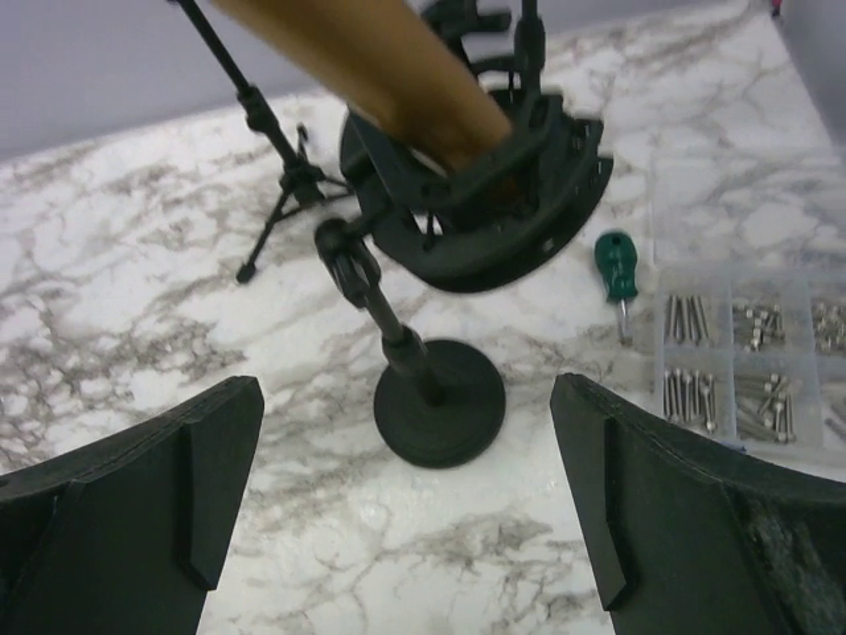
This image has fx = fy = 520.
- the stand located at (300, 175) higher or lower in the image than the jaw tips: higher
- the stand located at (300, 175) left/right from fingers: left by 10.8 cm
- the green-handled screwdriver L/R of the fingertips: right
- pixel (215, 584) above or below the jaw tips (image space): below
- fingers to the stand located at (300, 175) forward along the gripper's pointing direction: 33.3 cm
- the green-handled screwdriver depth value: 42.6 cm
